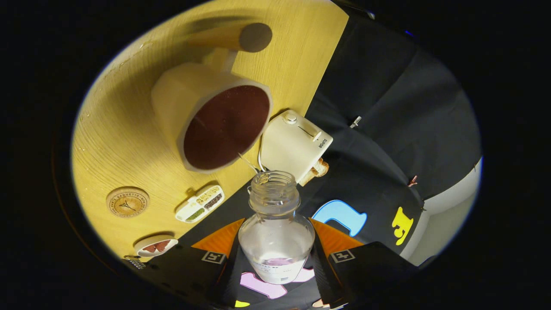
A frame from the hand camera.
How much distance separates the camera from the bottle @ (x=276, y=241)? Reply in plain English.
0.088 meters from the camera.
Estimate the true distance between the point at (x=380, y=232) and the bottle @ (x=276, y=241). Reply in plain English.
0.855 meters
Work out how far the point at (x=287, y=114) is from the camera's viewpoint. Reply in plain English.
Approximately 0.373 meters.
